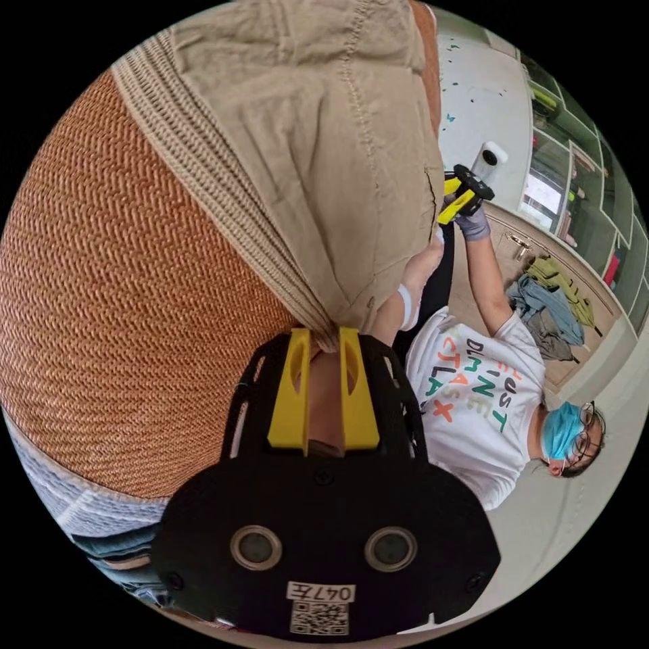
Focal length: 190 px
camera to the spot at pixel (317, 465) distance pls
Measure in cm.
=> 5.0 centimeters
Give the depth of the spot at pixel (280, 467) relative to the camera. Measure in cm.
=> 4.9 centimeters
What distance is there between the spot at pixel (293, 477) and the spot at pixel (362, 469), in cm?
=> 2.1 centimeters
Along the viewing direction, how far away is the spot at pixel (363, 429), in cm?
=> 6.7 centimeters
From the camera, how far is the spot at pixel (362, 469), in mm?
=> 49 millimeters
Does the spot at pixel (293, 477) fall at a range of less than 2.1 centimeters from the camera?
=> no
